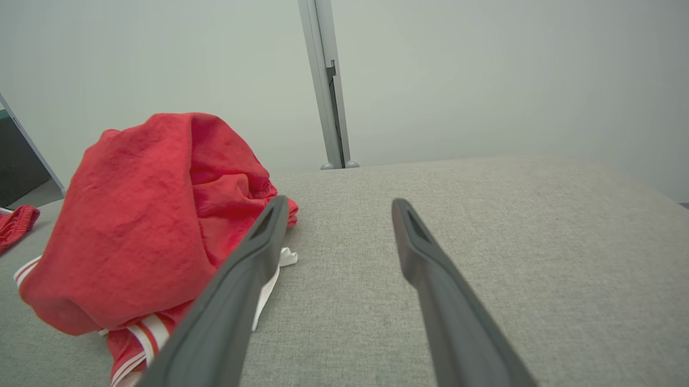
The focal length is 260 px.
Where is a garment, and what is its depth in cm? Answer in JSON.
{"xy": [140, 214], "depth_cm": 15.9}
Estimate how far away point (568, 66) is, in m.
0.535
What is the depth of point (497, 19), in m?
0.514
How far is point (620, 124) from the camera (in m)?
0.576
